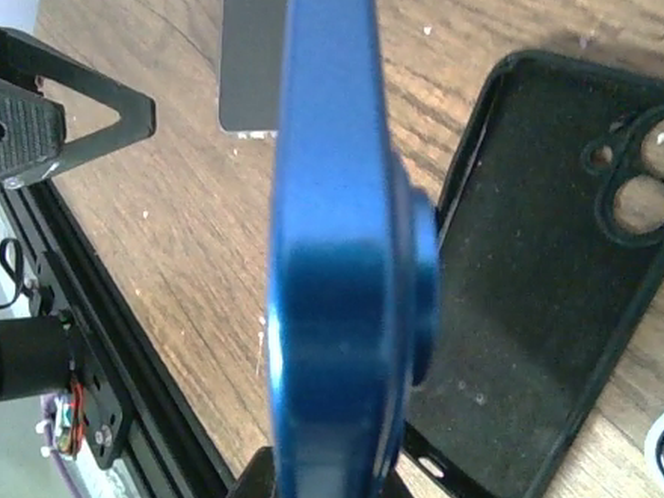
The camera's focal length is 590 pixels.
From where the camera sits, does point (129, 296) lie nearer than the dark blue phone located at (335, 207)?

No.

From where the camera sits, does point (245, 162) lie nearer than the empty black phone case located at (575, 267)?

No.

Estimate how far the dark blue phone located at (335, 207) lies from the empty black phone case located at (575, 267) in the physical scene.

About 16.0 cm.

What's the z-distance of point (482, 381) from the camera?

About 21.0 cm.

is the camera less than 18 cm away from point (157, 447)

No.

